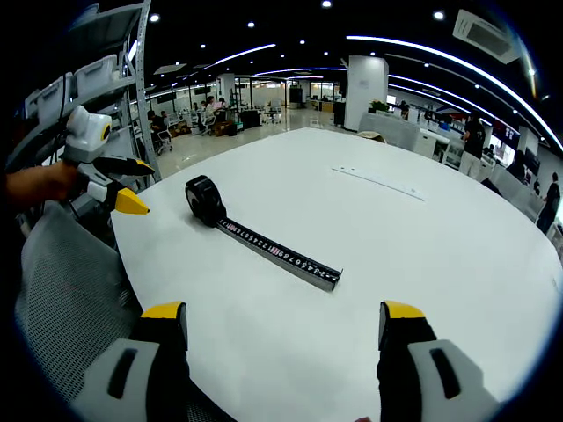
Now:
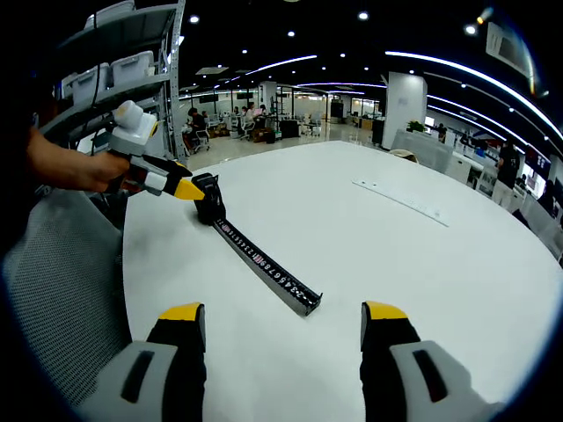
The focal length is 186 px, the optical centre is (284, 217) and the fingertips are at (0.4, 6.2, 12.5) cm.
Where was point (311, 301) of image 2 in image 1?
[334, 277]
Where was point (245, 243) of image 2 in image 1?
[257, 238]
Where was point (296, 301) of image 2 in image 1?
[322, 279]
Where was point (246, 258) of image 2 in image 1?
[263, 251]
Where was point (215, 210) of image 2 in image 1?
[215, 211]
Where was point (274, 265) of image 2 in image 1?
[292, 253]
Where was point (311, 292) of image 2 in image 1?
[332, 270]
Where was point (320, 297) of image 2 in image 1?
[341, 273]
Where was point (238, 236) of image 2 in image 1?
[248, 233]
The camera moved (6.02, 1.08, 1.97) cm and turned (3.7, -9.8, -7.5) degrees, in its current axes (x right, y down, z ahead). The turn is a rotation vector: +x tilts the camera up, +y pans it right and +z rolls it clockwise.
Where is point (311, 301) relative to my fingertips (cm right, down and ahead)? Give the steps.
Match in image 1: (334, 277)
Lens distortion: small
Without the rotation = (334, 277) rotated by (-3.7, 9.8, 7.5) degrees = (362, 304)
Parallax in x = 362 − 311 = 51 px
Pixels from centre = 362 − 284 = 78 px
Depth = (focal length × move right − pixels from centre × move ahead) / parallax = (186 × 6.02 − 78 × 1.97) / 51 = (1119.72 − 153.66) / 51 = 966.06 / 51 = 18.9 cm
Right of the camera ≈ 2.9 cm
Down from the camera ≈ 9.2 cm
From the fingertips = (right, down, depth) − fingertips = (2.9, 9.2, 18.9) − (0.4, 6.2, 12.5) = (2.5, 3.0, 6.4) cm
Is that point where the fingertips would close? no
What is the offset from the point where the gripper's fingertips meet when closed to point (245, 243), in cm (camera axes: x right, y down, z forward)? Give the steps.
Match in image 1: (257, 238)
Lens distortion: small
Without the rotation = (257, 238) rotated by (-3.7, 9.8, 7.5) degrees = (286, 248)
Parallax in x = 286 − 245 = 41 px
Pixels from centre = 286 − 284 = 2 px
Depth = (focal length × move right − pixels from centre × move ahead) / parallax = (186 × 6.02 − 2 × 1.97) / 41 = (1119.72 − 3.94) / 41 = 1115.78 / 41 = 27.2 cm
Right of the camera = (x − centre x) × depth / focal length = (245 − 284) × 27.2 / 186 = -5.7 cm
Down from the camera = (y − centre y) × depth / focal length = (243 − 217) × 27.2 / 186 = 3.8 cm
From the fingertips = (right, down, depth) − fingertips = (-5.7, 3.8, 27.2) − (0.4, 6.2, 12.5) = (-6.1, -2.4, 14.7) cm
Is that point where the fingertips would close? no
